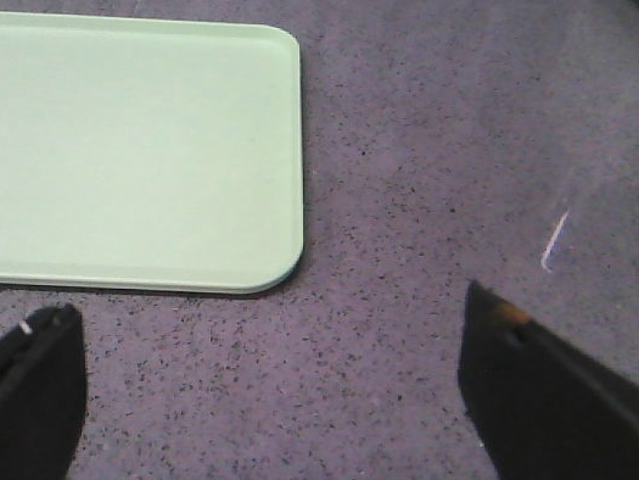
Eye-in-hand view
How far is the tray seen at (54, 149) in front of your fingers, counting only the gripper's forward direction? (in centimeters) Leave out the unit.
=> 27.5
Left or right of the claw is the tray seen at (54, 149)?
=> left
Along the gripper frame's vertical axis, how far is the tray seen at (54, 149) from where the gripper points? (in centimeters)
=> down: 4.7
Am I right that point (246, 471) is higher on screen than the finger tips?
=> no
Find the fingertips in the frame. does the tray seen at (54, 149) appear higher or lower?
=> higher
